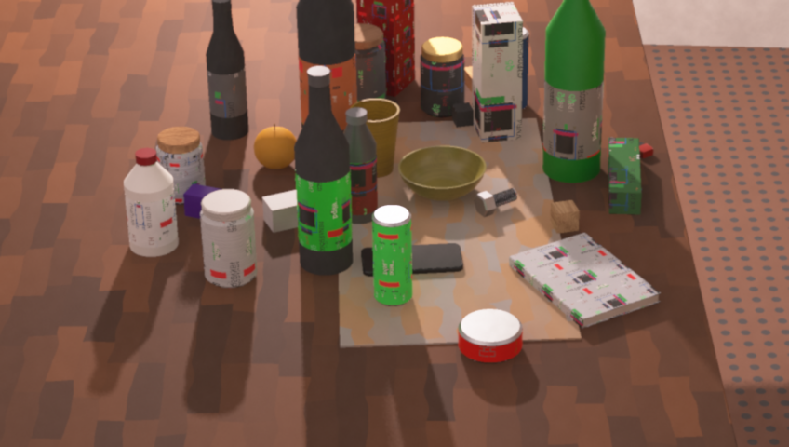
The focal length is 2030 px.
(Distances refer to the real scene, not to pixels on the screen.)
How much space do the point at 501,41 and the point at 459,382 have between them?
676 millimetres

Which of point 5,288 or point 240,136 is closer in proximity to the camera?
point 5,288

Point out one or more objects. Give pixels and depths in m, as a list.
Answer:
- cube [564, 216]: 2.925 m
- jar [181, 158]: 2.987 m

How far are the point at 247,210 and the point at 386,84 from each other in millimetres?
601

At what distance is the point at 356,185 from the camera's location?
2.94 meters

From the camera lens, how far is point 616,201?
2974 mm

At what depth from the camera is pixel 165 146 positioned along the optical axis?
2984mm

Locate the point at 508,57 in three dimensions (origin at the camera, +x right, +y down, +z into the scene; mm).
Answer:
(175, -255, 3107)

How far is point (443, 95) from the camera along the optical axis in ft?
10.60

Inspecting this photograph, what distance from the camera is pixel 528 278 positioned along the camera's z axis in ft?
9.27

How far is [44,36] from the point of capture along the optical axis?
3.54m

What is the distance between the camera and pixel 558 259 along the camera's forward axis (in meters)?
2.85

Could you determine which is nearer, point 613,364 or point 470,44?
point 613,364

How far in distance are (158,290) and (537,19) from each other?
3.429 feet

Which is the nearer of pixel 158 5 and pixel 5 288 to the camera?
pixel 5 288

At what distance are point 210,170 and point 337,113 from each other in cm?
21.4

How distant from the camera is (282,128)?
122.37 inches

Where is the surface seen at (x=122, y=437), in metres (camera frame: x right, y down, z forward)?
(-0.341, 0.267, 2.537)
